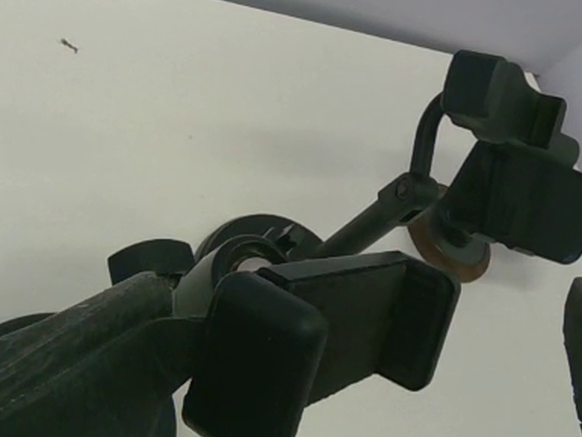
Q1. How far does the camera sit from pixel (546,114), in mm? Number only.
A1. 299

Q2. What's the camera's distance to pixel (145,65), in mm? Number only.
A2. 465

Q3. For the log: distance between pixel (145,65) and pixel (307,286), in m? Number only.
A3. 0.362

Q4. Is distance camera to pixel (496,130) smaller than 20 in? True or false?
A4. True

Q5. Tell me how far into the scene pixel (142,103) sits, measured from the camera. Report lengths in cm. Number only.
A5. 44.8

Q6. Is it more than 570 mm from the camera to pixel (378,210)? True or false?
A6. False

